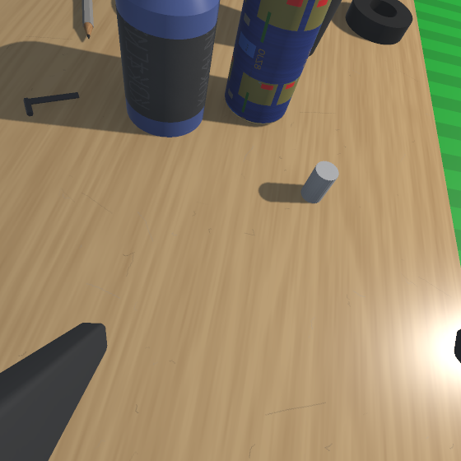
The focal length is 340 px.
Query: Identify whether the roll of tape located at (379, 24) is left or right of the gripper in the image.
[A] left
[B] right
Result: [B] right
Query: How far is it, along the gripper's heading, from the fingertips to the roll of tape?
[A] 18.2 cm
[B] 31.3 cm
Result: [B] 31.3 cm
Query: From the camera's perspective on the wrist, up or down to point at the hex key?
[A] up
[B] down
Result: [A] up
Query: What movement along the gripper's own three axes takes its tips to the cap?
[A] 4.2 cm to the right / 3.0 cm up / 14.8 cm forward
[B] 4.2 cm to the right / 3.0 cm down / 14.8 cm forward
[C] 4.2 cm to the left / 3.0 cm down / 14.8 cm forward
[D] 4.2 cm to the left / 3.0 cm up / 14.8 cm forward
Result: [A] 4.2 cm to the right / 3.0 cm up / 14.8 cm forward
Query: To point my fingers straight at the can, up or down in my image?
[A] up
[B] down
Result: [A] up
